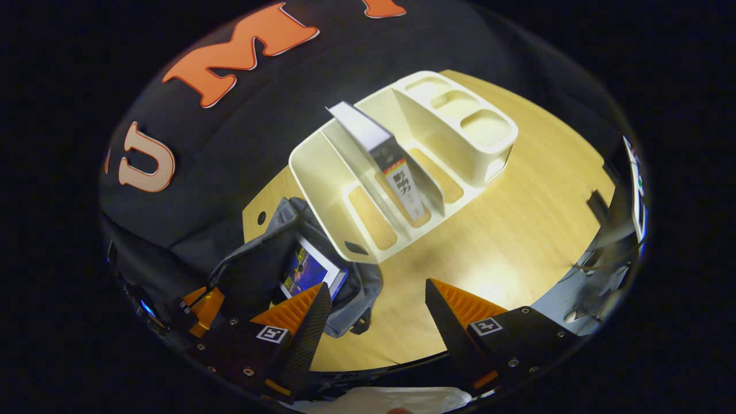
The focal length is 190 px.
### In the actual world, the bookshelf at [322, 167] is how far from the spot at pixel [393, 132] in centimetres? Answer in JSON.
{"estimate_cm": 18.2}

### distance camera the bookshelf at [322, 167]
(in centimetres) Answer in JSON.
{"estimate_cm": 37.2}

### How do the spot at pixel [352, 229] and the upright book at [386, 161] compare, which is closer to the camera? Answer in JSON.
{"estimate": "upright book at [386, 161]"}

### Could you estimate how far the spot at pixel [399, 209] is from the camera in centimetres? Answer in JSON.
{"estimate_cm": 38.7}

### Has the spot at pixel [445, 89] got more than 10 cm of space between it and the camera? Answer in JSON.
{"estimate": true}

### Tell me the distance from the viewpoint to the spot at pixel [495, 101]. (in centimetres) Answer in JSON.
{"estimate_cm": 36.7}

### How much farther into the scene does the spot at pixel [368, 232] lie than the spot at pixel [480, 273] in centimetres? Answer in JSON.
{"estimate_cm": 12.2}

